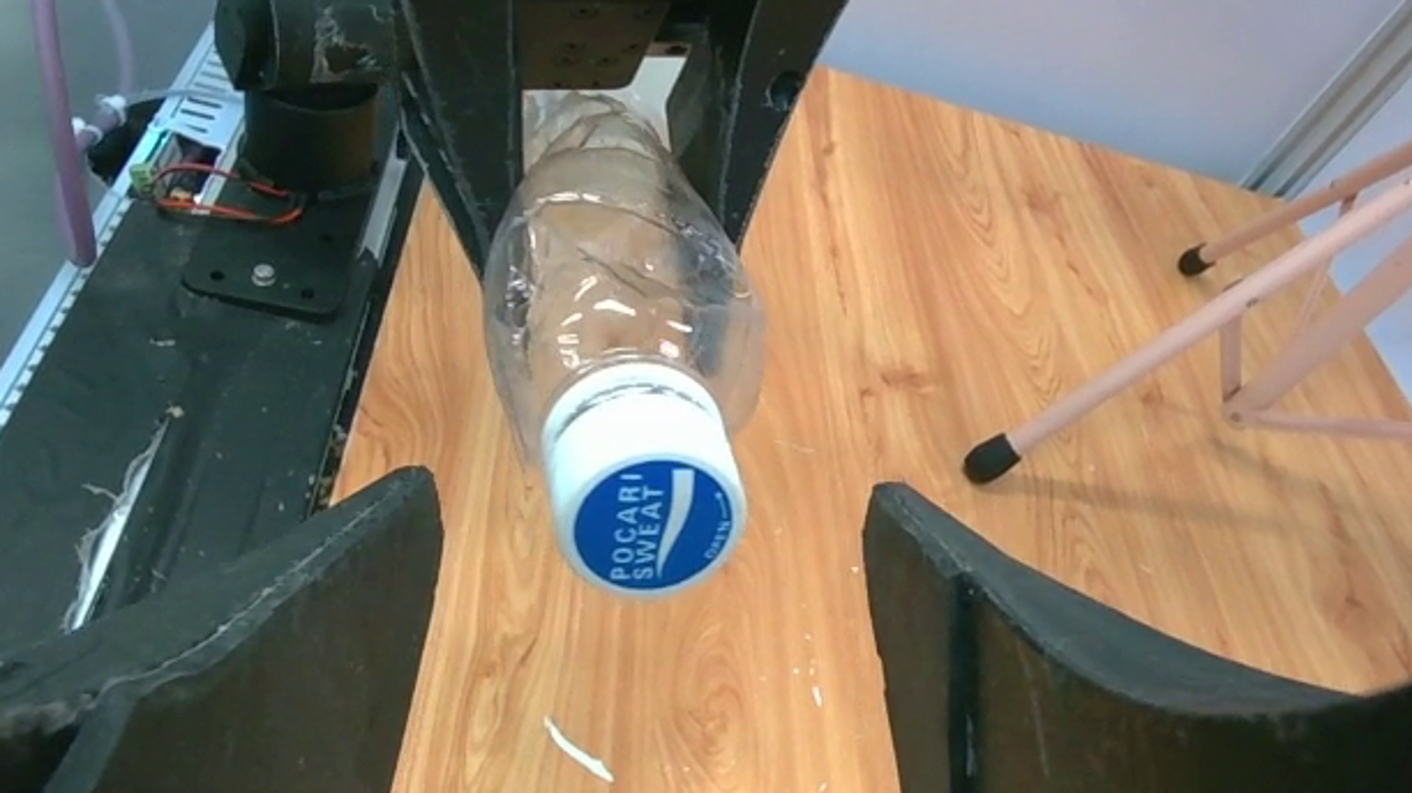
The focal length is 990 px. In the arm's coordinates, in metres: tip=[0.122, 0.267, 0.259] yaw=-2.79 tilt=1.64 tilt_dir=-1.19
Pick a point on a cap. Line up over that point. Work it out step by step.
Cap: pixel (647, 496)
Where the gripper would land: (649, 496)
Offset right in the picture ≈ -0.001 m
Offset up in the picture ≈ -0.001 m
Picture right, in the arm's axes = (cos(yaw), sin(yaw)) = (cos(-2.79), sin(-2.79)) = (-0.939, -0.344)
Picture up, in the arm's axes = (-sin(yaw), cos(yaw)) = (0.344, -0.939)
Move = offset right * picture right + offset up * picture up = -0.001 * (-0.939, -0.344) + (-0.001) * (0.344, -0.939) = (0.001, 0.001) m
Target = tip + move = (0.122, 0.267) + (0.001, 0.001) = (0.123, 0.268) m
Distance to move = sqrt(0.001^2 + 0.001^2) = 0.001 m
Lined up before the move (within 0.02 m)? 0.001 < 0.02, so yes
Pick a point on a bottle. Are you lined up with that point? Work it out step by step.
Bottle: pixel (628, 319)
Where the gripper would land: (649, 496)
Offset right in the picture ≈ -0.005 m
Offset up in the picture ≈ 0.041 m
Picture right, in the arm's axes = (cos(yaw), sin(yaw)) = (cos(-2.79), sin(-2.79)) = (-0.939, -0.344)
Picture up, in the arm's axes = (-sin(yaw), cos(yaw)) = (0.344, -0.939)
Move = offset right * picture right + offset up * picture up = -0.005 * (-0.939, -0.344) + 0.041 * (0.344, -0.939) = (0.019, -0.037) m
Target = tip + move = (0.122, 0.267) + (0.019, -0.037) = (0.141, 0.230) m
Distance to move = sqrt(0.019^2 + (-0.037)^2) = 0.042 m
Lined up (within 0.02 m)? 0.042 >= 0.02, so no
